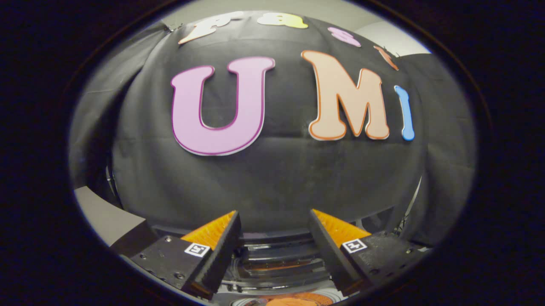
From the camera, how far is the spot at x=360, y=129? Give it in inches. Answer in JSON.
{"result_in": 12.6}

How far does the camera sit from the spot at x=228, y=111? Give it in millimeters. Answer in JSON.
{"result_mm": 288}

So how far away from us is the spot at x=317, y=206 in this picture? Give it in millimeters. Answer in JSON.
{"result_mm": 365}

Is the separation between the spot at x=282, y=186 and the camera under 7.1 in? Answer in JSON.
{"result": false}

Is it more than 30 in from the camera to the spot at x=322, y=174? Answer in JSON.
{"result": false}

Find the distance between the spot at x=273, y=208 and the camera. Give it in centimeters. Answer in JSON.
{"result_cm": 34.8}

